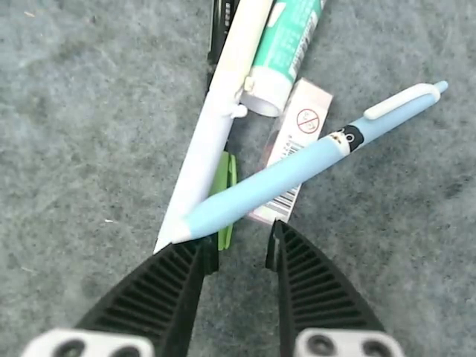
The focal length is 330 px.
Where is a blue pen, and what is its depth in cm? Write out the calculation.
Position in the image: (312, 160)
Opposite edges: (301, 149), (315, 175)
Span in pixels = √((315 - 301)² + (175 - 149)²) = 30 px
Physical span ≈ 1.1 cm
Depth = focal length × physical span / span in pixels = 330 × 1.1 / 30 = 12.1 cm
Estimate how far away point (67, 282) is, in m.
0.125
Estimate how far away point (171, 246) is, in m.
0.109
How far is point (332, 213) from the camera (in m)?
0.142
